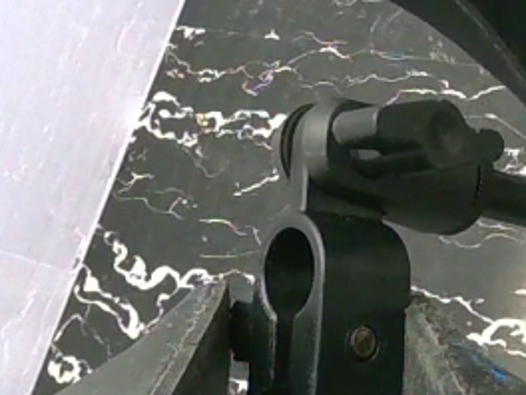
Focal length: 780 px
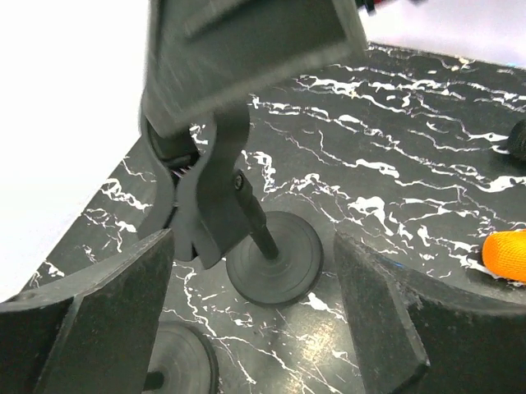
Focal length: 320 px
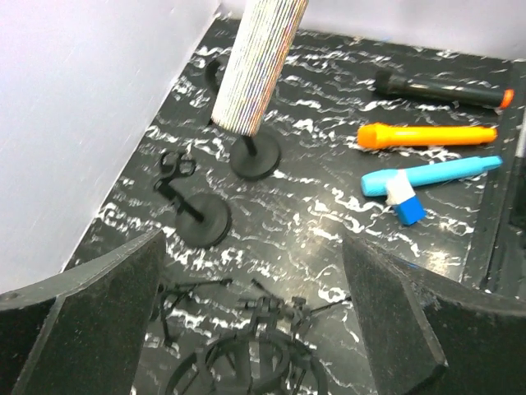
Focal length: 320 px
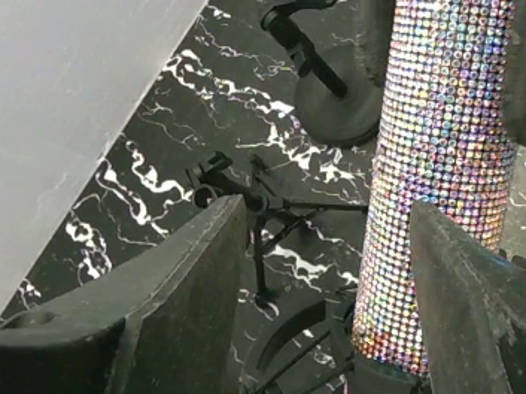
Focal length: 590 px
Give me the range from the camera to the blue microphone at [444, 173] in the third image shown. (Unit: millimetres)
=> 555
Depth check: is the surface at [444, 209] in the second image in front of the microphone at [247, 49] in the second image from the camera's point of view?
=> No
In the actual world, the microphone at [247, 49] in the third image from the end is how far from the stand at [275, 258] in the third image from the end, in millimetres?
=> 280
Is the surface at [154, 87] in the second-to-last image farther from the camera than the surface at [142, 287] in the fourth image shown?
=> Yes
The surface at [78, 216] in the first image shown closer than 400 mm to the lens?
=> No
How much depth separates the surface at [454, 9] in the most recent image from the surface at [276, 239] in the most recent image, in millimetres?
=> 493
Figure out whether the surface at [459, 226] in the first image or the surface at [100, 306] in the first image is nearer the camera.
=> surface at [459, 226] in the first image
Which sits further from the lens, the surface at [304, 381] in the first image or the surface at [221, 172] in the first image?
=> surface at [221, 172] in the first image
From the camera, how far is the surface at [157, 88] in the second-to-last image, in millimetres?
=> 767
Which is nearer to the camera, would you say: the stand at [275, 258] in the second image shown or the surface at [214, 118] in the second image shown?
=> surface at [214, 118] in the second image shown
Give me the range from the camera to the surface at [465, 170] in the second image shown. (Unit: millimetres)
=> 366
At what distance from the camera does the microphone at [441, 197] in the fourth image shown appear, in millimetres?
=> 144
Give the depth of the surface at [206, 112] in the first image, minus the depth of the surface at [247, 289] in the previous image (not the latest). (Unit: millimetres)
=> 90
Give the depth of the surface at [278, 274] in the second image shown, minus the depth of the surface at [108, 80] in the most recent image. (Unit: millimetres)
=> -363
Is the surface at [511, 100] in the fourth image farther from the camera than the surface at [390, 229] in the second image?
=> No
